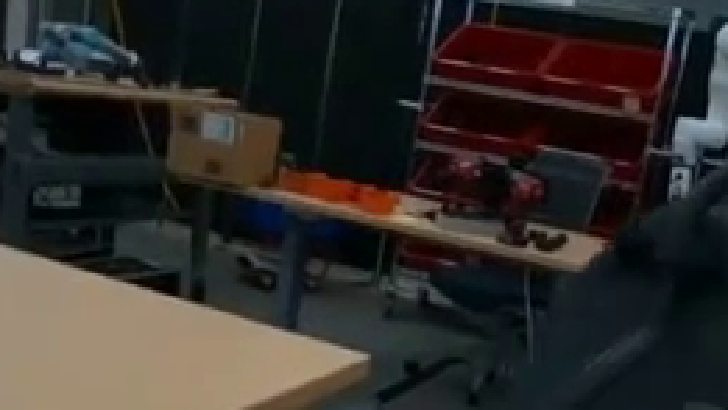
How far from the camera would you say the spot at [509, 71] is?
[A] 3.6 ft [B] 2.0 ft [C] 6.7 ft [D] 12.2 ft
D
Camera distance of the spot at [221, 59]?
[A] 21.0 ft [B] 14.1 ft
B
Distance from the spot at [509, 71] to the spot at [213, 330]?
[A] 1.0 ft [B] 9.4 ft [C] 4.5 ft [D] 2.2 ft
B
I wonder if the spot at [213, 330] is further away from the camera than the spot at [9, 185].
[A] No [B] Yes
A
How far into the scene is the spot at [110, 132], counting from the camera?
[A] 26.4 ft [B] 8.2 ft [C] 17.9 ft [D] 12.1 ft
D
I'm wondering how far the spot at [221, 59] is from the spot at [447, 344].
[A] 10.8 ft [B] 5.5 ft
B
